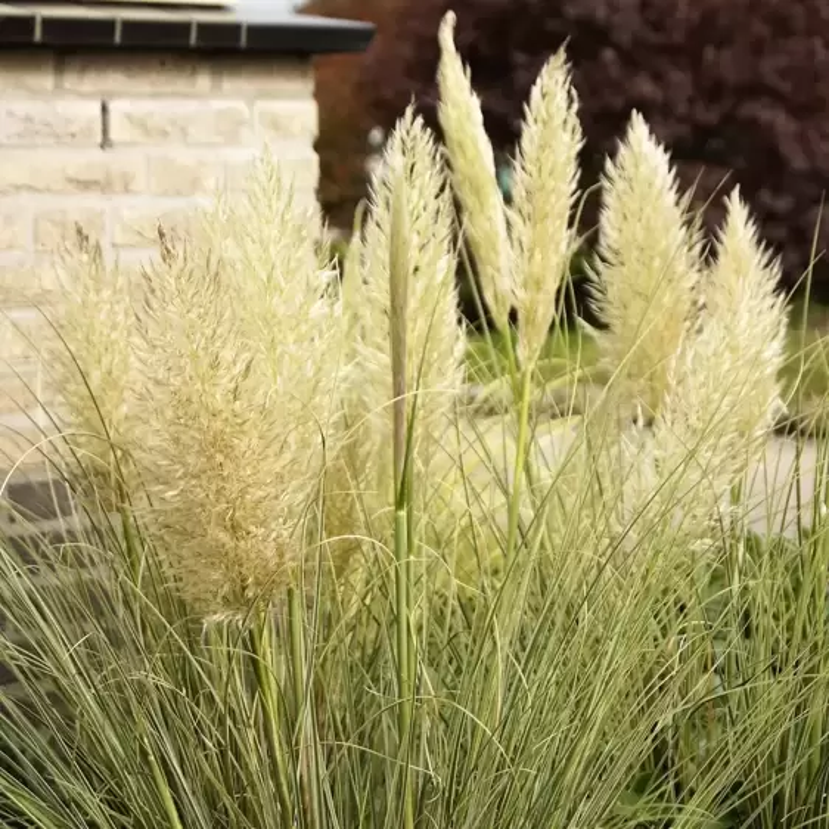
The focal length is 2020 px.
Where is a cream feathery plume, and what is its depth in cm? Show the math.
Position in the image: (726, 369)
Endpoints: (699, 519), (738, 192)
Apparent size = √((738 - 699)² + (519 - 192)²) = 329 px
True size ≈ 32.9 cm
Distance from the camera = focal length × true size / apparent size = 2020 × 32.9 / 329 = 202.0 cm
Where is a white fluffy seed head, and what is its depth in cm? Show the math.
Position in the image: (474, 177)
Endpoints: (444, 18), (506, 328)
Apparent size = √((506 - 444)² + (328 - 18)²) = 316 px
True size ≈ 32.7 cm
Distance from the camera = focal length × true size / apparent size = 2020 × 32.7 / 316 = 209.0 cm
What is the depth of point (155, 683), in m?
2.04
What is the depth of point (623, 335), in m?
2.18
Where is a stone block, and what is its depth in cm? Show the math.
Position in the image: (134, 74)
Endpoints: (61, 74), (210, 75)
Apparent size = √((210 - 61)² + (75 - 74)²) = 149 px
True size ≈ 21.4 cm
Distance from the camera = focal length × true size / apparent size = 2020 × 21.4 / 149 = 290.1 cm
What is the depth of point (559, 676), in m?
2.00
